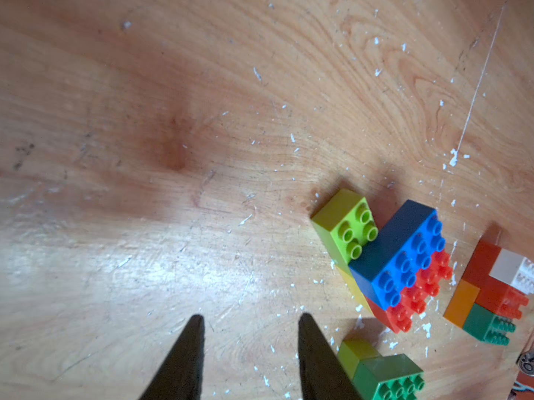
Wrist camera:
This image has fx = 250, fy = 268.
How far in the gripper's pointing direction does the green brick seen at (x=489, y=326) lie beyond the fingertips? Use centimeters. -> 11.0 centimeters
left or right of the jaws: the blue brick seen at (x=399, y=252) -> right
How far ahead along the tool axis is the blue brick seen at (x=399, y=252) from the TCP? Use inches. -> 2.3 inches
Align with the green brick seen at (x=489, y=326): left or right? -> right
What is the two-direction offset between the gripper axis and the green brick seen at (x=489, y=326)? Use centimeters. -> right by 25.1 centimeters, down by 15.4 centimeters
